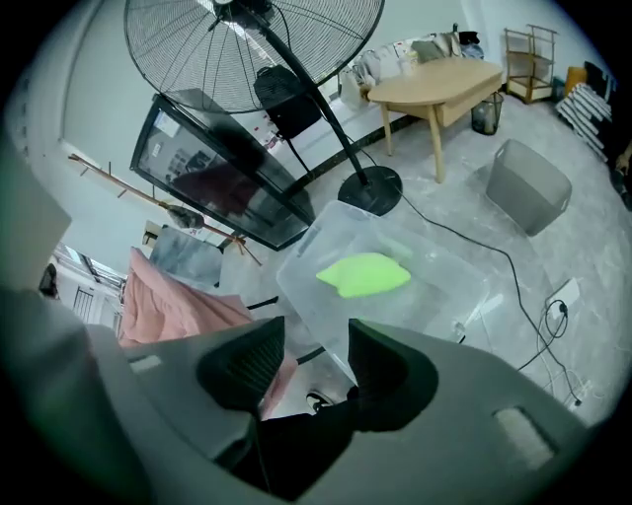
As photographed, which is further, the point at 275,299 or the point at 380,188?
the point at 275,299

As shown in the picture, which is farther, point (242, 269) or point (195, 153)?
point (242, 269)

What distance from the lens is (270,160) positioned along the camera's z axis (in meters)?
0.819

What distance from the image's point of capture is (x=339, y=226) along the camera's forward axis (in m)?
0.671

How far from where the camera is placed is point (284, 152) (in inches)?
38.83

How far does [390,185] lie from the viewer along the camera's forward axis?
2.470ft

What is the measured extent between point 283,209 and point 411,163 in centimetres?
83.1

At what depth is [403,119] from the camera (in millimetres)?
832

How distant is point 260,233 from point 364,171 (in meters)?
0.787

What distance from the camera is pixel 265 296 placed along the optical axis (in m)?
1.040

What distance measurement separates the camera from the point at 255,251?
1.301 meters

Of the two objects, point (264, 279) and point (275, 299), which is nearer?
point (275, 299)

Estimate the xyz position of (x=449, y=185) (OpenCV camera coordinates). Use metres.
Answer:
(0.701, -0.325, 0.592)

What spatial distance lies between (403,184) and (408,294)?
1.976 ft

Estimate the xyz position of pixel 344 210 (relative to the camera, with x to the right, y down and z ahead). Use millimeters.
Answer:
(115, -154, 599)

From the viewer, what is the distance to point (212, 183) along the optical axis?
1.866 ft

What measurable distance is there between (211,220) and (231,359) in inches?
64.80

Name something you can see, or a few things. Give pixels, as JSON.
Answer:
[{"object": "bin", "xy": [443, 265]}]
